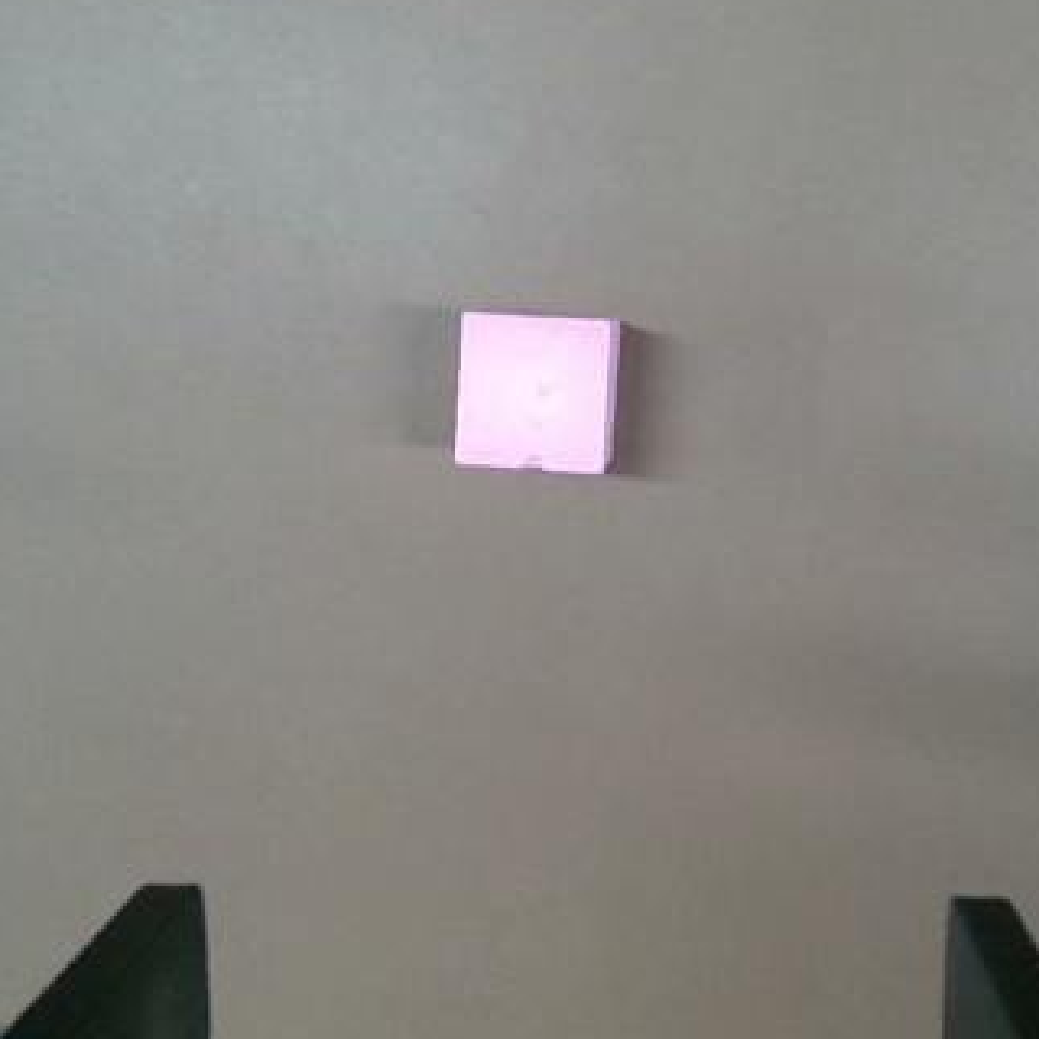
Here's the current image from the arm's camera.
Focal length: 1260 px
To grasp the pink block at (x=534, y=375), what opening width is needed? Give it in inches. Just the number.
2.5
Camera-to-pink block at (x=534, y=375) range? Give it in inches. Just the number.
19.9
